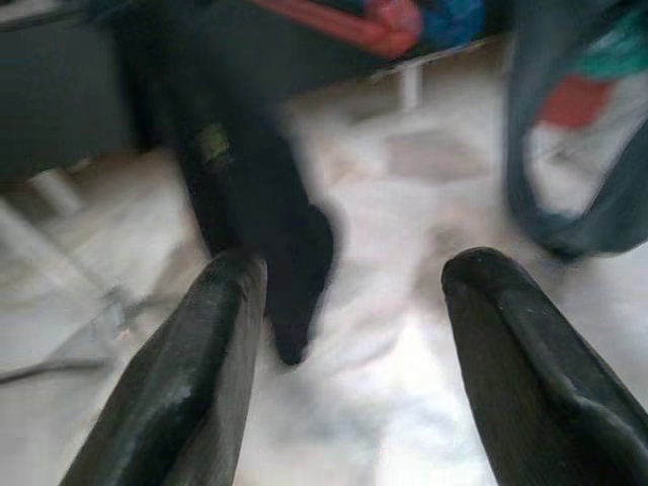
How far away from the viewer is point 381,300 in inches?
32.94

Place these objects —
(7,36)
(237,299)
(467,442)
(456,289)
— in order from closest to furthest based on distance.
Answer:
(237,299)
(456,289)
(467,442)
(7,36)

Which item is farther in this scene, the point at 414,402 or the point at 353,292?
the point at 353,292

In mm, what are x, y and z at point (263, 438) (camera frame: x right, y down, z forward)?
(-110, 354, 735)

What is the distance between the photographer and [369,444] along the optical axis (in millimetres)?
691

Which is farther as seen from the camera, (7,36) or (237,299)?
(7,36)

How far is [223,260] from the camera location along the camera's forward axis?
0.081 metres

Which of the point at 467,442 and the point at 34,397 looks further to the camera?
the point at 34,397

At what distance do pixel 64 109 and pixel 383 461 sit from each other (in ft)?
3.125

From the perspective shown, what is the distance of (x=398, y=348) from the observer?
0.776 m

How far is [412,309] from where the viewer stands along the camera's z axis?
0.816 meters

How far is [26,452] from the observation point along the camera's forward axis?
2.610ft

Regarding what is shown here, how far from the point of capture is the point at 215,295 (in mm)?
69

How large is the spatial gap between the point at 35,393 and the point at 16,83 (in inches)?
25.61

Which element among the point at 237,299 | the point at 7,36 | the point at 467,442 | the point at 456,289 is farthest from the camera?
the point at 7,36

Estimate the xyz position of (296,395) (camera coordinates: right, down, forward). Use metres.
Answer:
(-0.054, 0.288, 0.771)

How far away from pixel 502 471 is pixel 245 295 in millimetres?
54

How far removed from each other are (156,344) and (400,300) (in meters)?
0.796

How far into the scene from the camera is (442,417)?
2.261 feet

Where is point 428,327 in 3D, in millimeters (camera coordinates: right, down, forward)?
(203, 163, 790)

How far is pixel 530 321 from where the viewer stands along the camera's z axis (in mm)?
65

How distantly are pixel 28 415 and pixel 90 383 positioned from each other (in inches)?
5.30

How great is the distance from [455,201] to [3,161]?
1.025 meters
